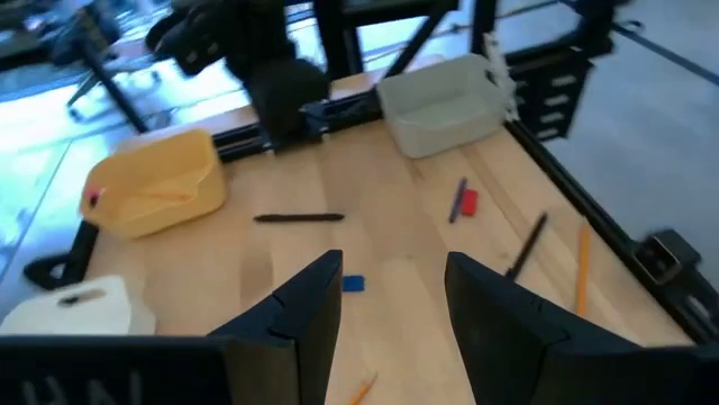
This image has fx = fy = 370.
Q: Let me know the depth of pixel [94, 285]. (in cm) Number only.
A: 44.0
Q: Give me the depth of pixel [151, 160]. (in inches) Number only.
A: 24.8
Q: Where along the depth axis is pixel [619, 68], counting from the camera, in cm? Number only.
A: 201.1
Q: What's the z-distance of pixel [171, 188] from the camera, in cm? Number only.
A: 64.5
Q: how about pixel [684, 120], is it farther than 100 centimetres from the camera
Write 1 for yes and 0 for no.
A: 1
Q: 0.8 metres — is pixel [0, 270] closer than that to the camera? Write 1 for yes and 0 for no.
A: 0
